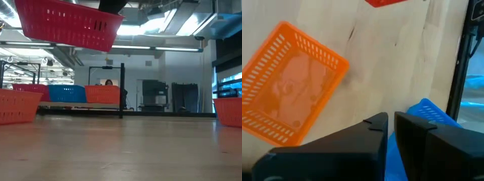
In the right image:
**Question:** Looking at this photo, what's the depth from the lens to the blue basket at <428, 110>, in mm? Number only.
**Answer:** 300

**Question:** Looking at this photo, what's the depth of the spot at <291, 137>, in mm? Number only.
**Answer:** 262

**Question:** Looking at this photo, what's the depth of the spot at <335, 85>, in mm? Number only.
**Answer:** 250

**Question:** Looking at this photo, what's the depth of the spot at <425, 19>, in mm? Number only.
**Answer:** 352

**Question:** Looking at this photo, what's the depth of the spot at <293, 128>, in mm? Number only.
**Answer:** 278

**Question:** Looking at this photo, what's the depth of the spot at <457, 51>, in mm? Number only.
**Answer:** 374

